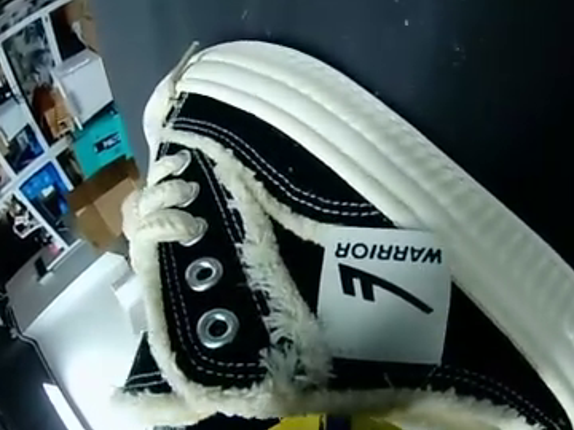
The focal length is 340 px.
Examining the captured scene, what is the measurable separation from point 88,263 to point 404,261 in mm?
3762

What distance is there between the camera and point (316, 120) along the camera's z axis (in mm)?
109

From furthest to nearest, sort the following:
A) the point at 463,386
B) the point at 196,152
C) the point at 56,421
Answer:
the point at 56,421, the point at 196,152, the point at 463,386

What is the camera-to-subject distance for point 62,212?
2.884 meters

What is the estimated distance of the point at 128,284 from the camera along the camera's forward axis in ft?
9.626

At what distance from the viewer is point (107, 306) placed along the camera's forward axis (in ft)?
10.207

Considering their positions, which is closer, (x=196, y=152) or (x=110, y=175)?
(x=196, y=152)

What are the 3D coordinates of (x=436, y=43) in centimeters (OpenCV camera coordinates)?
(4.0, -5.2, 8.2)

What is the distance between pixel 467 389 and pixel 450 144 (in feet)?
0.244

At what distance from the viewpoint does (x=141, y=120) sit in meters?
0.389

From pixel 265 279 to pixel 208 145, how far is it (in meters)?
0.058

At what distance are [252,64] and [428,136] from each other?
0.072 meters

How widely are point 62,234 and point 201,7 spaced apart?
11.959 ft

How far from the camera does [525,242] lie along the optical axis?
8.5cm

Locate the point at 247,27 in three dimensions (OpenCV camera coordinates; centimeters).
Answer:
(-2.1, -9.0, 14.1)

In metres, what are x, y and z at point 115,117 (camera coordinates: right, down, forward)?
(-0.808, -0.489, 1.393)

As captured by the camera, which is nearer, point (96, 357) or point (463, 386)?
point (463, 386)

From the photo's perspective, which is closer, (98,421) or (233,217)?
(233,217)

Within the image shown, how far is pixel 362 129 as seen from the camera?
107mm

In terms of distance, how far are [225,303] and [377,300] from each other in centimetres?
4.0

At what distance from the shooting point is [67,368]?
2734 mm

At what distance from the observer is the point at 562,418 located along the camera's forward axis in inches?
2.33

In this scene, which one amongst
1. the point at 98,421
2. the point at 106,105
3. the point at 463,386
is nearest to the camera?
the point at 463,386
